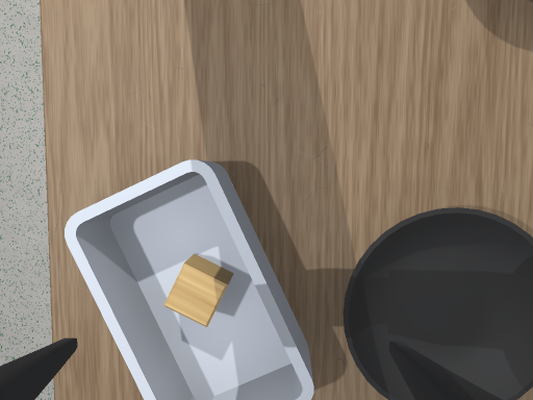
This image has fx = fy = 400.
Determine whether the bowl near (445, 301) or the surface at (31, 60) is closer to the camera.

the bowl near (445, 301)

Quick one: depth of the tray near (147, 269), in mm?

258 millimeters

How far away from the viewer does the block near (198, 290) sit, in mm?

228 millimeters

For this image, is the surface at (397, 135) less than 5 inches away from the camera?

nope

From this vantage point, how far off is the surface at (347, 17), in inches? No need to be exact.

10 inches

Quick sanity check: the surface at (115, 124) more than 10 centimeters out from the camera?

yep

